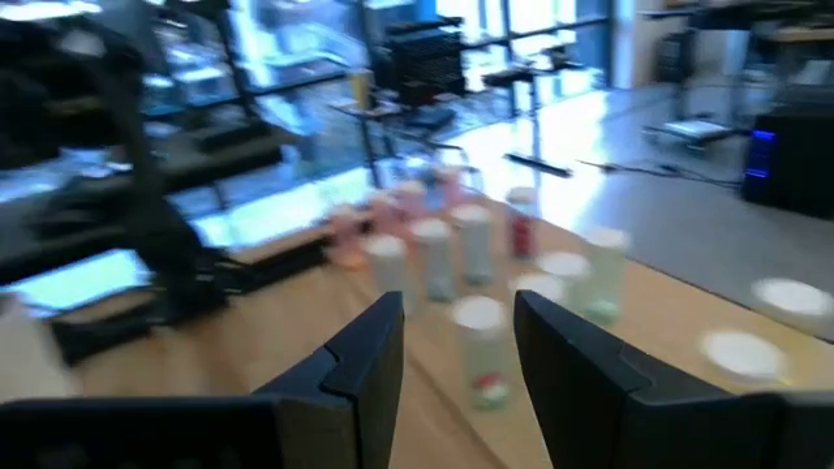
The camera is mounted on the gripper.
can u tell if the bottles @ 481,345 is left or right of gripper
I'm going with right.
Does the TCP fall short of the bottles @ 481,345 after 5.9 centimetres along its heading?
Yep
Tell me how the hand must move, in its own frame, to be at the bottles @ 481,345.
It's 1.8 centimetres right, 7.4 centimetres down and 8.8 centimetres forward.
